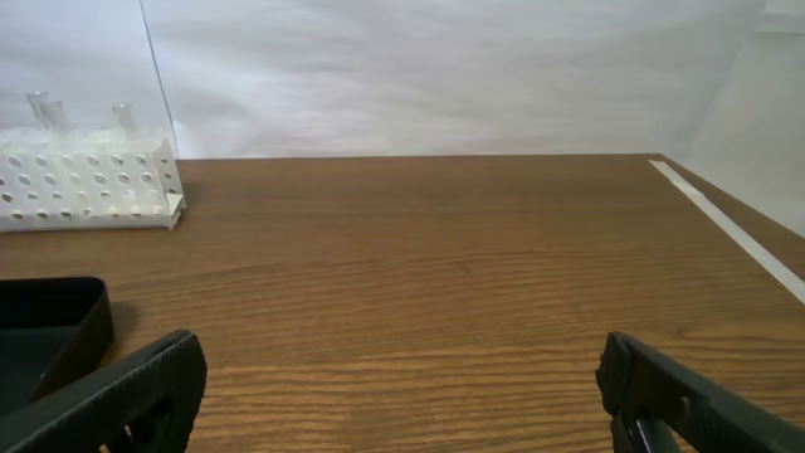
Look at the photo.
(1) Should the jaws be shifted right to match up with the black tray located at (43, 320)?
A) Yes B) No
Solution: B
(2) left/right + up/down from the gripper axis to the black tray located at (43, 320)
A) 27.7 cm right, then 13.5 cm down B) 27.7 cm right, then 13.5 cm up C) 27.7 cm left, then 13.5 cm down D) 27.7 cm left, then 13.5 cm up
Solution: C
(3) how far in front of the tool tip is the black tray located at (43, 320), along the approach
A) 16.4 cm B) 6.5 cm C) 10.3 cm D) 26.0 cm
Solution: A
